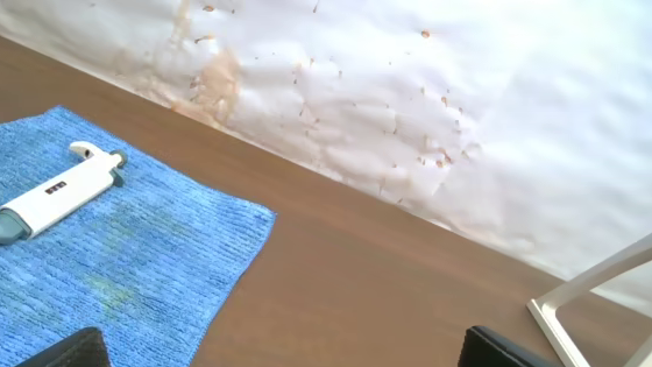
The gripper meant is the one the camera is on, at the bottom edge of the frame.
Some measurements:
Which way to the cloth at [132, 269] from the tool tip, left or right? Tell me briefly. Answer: left
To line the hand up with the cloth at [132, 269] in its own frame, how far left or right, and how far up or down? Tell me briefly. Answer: You'd move 12.8 centimeters left and 10.6 centimeters down.
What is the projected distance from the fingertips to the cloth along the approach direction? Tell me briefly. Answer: Still 17.6 centimeters.
